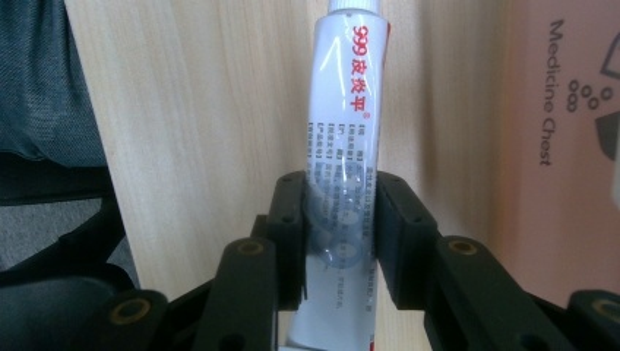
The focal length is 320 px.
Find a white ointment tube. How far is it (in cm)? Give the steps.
Position in the image: (341, 168)
Edge pixels: (306, 172), (375, 177)
Size in pixels = sqrt((375 - 306)^2 + (177 - 172)^2) = 69 px
True size: about 1.7 cm
Distance from the camera = focal length * true size / size in pixels = 320 * 1.7 / 69 = 7.9 cm
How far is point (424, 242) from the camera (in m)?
0.07
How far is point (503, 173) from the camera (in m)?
0.17
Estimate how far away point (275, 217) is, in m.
0.07
